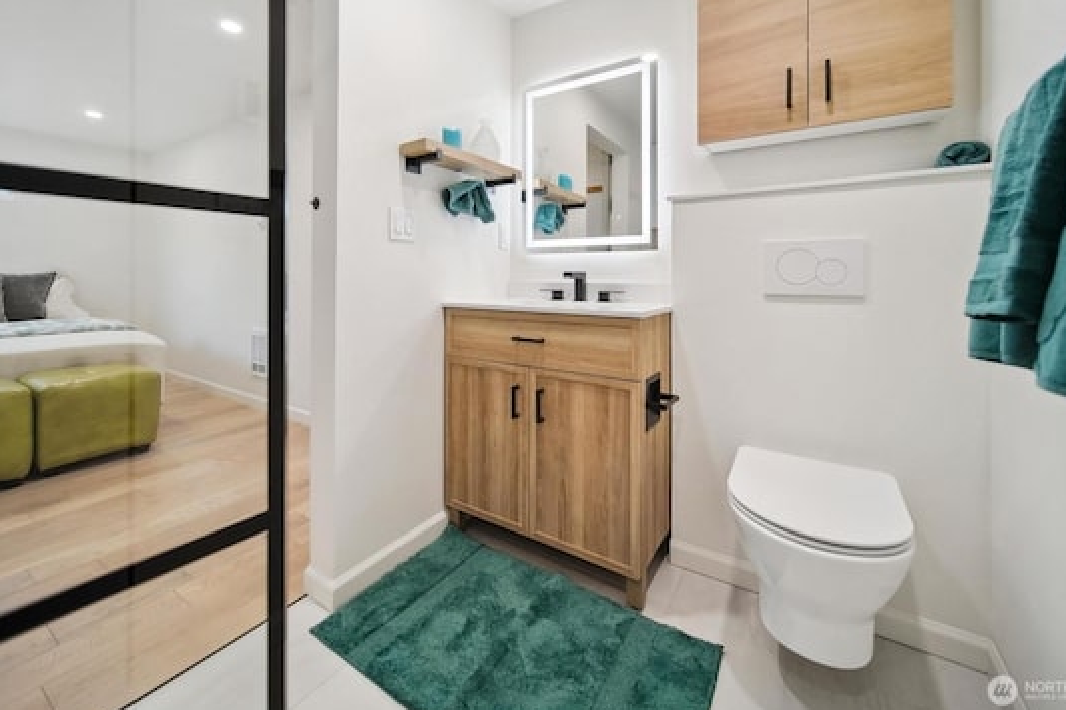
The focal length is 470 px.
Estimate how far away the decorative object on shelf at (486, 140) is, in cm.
205.9
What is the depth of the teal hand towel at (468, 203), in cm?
200.8
